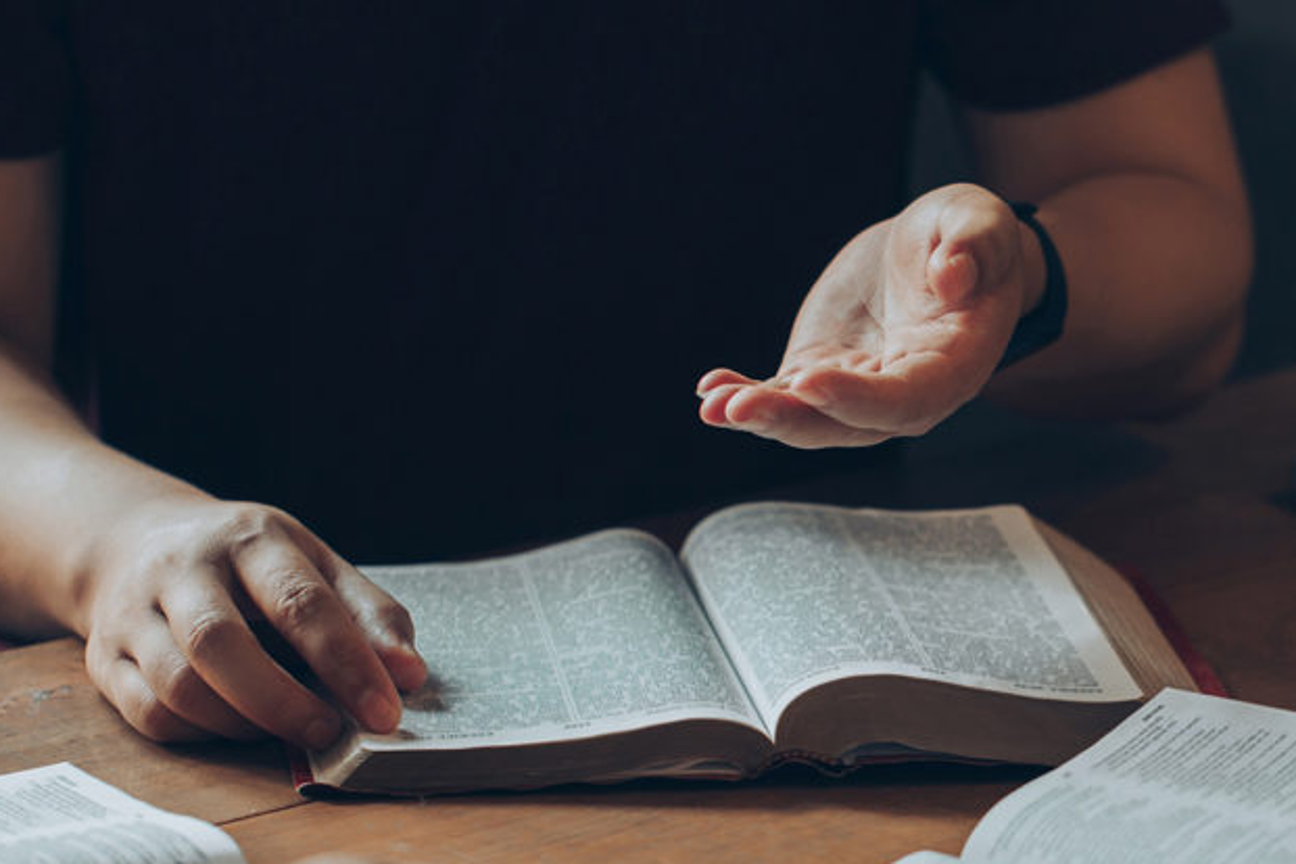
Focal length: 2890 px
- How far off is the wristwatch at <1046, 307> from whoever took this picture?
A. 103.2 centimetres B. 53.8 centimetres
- A
